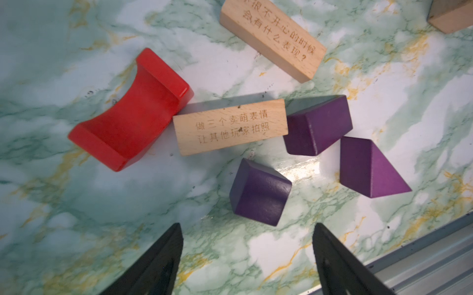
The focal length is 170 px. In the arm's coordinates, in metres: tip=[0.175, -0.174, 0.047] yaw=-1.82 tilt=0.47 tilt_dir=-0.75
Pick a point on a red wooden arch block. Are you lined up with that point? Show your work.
Red wooden arch block: pixel (131, 112)
Spot straight below the gripper: (239, 217)
Gap right in the picture ~ -0.065 m
Gap up in the picture ~ 0.064 m
Picture right, in the arm's axes = (cos(yaw), sin(yaw)) = (cos(-1.82), sin(-1.82)) = (-0.247, -0.969)
Picture up, in the arm's axes = (-sin(yaw), cos(yaw)) = (0.969, -0.247)
Move = gap right * picture right + gap up * picture up = -0.065 * (-0.247, -0.969) + 0.064 * (0.969, -0.247) = (0.078, 0.047) m
New position = tip + move = (0.175, -0.174) + (0.078, 0.047) = (0.253, -0.127) m
Length of the move = sqrt(0.078**2 + 0.047**2) = 0.091 m
Lined up (within 0.02 m)? 0.091 >= 0.02, so no
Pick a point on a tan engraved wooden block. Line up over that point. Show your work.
Tan engraved wooden block: pixel (230, 125)
Spot straight below the gripper: (239, 217)
Gap right in the picture ~ -0.004 m
Gap up in the picture ~ 0.057 m
Picture right, in the arm's axes = (cos(yaw), sin(yaw)) = (cos(-1.82), sin(-1.82)) = (-0.247, -0.969)
Picture up, in the arm's axes = (-sin(yaw), cos(yaw)) = (0.969, -0.247)
Move = gap right * picture right + gap up * picture up = -0.004 * (-0.247, -0.969) + 0.057 * (0.969, -0.247) = (0.056, -0.010) m
New position = tip + move = (0.175, -0.174) + (0.056, -0.010) = (0.231, -0.184) m
Length of the move = sqrt(0.056**2 + (-0.010)**2) = 0.057 m
Lined up to begin with (within 0.02 m)? 0.057 >= 0.02, so no
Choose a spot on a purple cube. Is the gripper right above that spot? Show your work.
Purple cube: pixel (258, 191)
Spot straight below the gripper: (239, 217)
Gap right in the picture ~ 0.013 m
Gap up in the picture ~ 0.016 m
Picture right, in the arm's axes = (cos(yaw), sin(yaw)) = (cos(-1.82), sin(-1.82)) = (-0.247, -0.969)
Picture up, in the arm's axes = (-sin(yaw), cos(yaw)) = (0.969, -0.247)
Move = gap right * picture right + gap up * picture up = 0.013 * (-0.247, -0.969) + 0.016 * (0.969, -0.247) = (0.012, -0.017) m
New position = tip + move = (0.175, -0.174) + (0.012, -0.017) = (0.187, -0.191) m
Length of the move = sqrt(0.012**2 + (-0.017)**2) = 0.021 m
Lined up (within 0.02 m)? 0.021 >= 0.02, so no
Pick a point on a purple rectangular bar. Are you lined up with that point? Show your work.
Purple rectangular bar: pixel (317, 124)
Spot straight below the gripper: (239, 217)
Gap right in the picture ~ 0.057 m
Gap up in the picture ~ 0.058 m
Picture right, in the arm's axes = (cos(yaw), sin(yaw)) = (cos(-1.82), sin(-1.82)) = (-0.247, -0.969)
Picture up, in the arm's axes = (-sin(yaw), cos(yaw)) = (0.969, -0.247)
Move = gap right * picture right + gap up * picture up = 0.057 * (-0.247, -0.969) + 0.058 * (0.969, -0.247) = (0.042, -0.070) m
New position = tip + move = (0.175, -0.174) + (0.042, -0.070) = (0.217, -0.244) m
Length of the move = sqrt(0.042**2 + (-0.070)**2) = 0.082 m
Lined up (within 0.02 m)? 0.082 >= 0.02, so no
